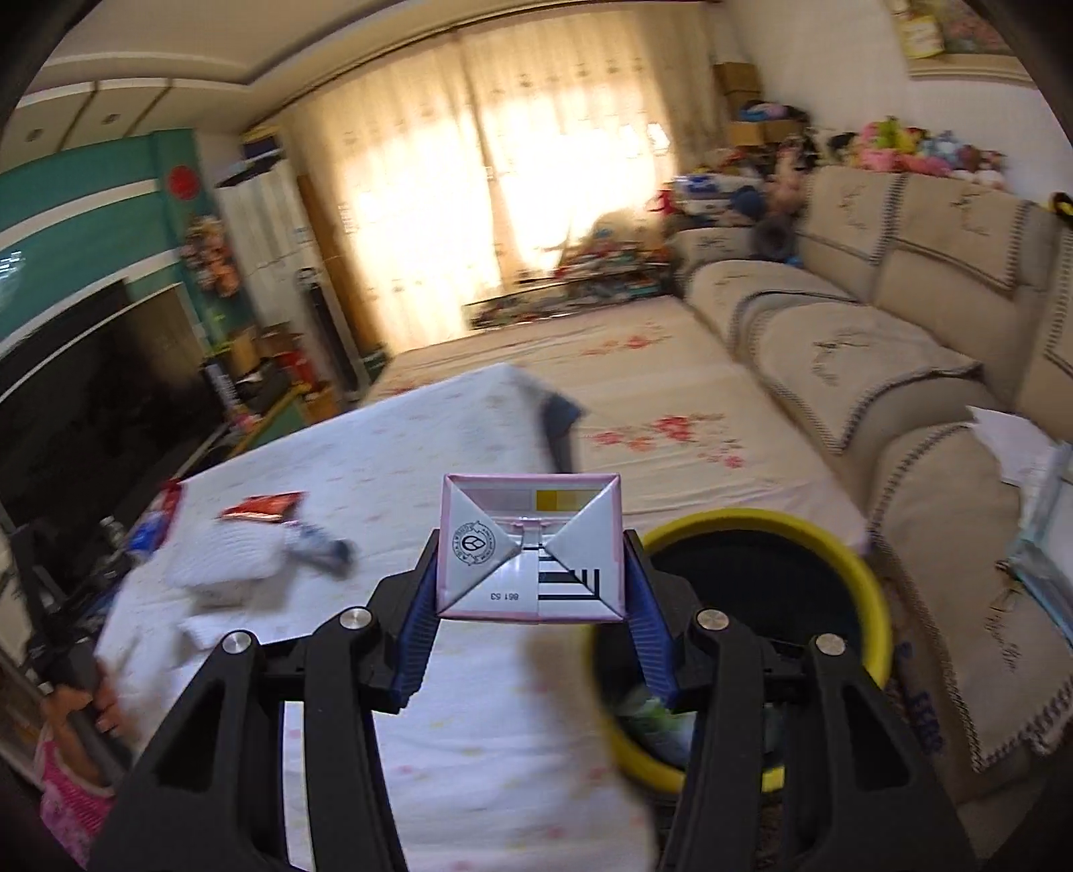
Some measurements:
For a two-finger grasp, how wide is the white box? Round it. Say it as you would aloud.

Five centimetres.

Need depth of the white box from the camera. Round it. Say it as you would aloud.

Ten centimetres.

